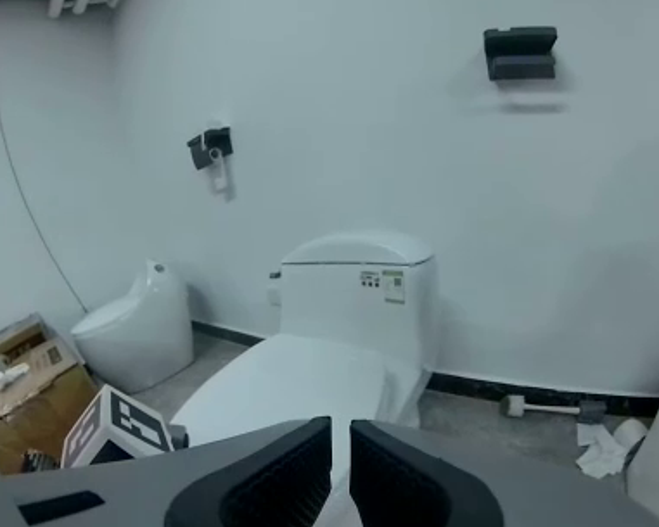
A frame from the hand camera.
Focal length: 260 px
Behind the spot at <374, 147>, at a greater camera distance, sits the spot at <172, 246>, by 75.5 cm.
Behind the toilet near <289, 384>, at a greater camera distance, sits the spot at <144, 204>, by 111.9 cm.
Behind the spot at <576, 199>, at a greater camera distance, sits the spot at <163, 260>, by 112.9 cm.
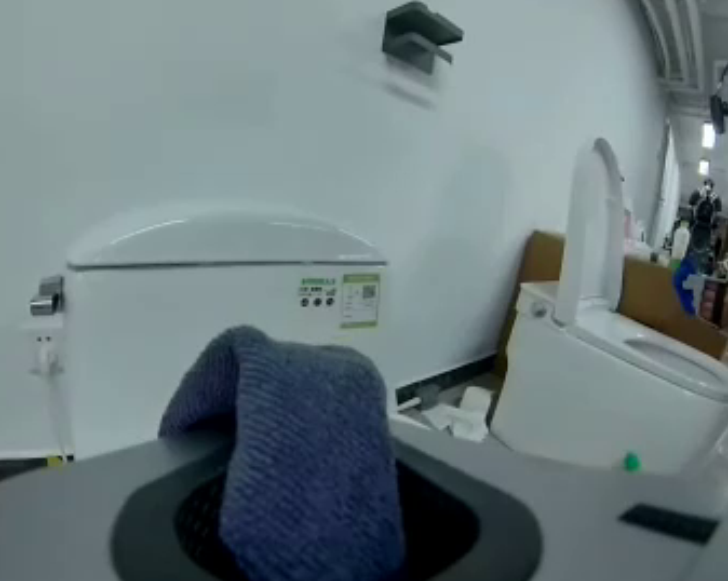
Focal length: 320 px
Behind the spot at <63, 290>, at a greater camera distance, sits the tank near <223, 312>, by 9.4 cm.
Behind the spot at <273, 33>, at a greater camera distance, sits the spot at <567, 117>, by 78.6 cm.
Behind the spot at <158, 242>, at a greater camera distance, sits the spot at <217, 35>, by 16.7 cm.
